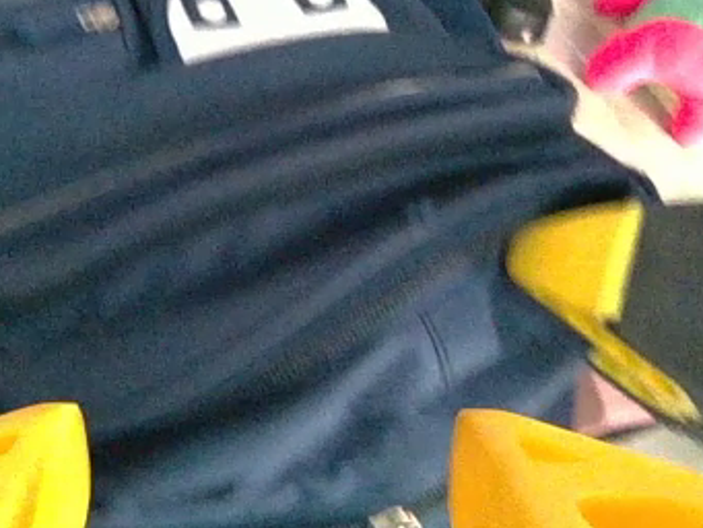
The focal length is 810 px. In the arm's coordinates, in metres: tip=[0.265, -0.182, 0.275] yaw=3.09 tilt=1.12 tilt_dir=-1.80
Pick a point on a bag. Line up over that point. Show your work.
Bag: at (118, 221)
Where the gripper would land: below the image
Gap right in the image ≈ -0.004 m
Gap up in the image ≈ 0.099 m
Image right, in the arm's axes = (cos(yaw), sin(yaw)) = (cos(3.09), sin(3.09)) = (-0.999, 0.052)
Image up, in the arm's axes = (-sin(yaw), cos(yaw)) = (-0.052, -0.999)
Move = gap right × image right + gap up × image up = -0.004 × (-0.999, 0.052) + 0.099 × (-0.052, -0.999) = (-0.001, -0.099) m
Target = tip + move = (0.265, -0.182) + (-0.001, -0.099) = (0.264, -0.281) m
Length of the move = √((-0.001)² + (-0.099)²) = 0.099 m
Lined up before moving (within 0.02 m)? 0.099 ≥ 0.02, so no
